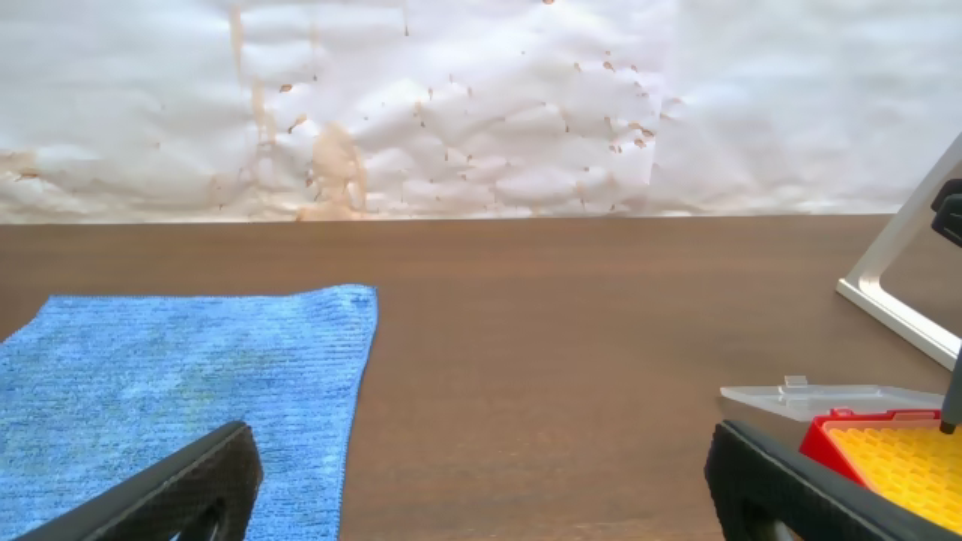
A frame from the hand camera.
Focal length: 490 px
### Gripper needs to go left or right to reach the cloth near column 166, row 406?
Left

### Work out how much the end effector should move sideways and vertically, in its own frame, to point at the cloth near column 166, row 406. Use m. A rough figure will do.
0.22 meters left, then 0.16 meters down

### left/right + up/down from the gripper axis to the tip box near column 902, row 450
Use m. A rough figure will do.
0.21 meters right, then 0.11 meters down

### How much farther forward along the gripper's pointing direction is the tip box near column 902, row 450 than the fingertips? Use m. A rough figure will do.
0.12 meters

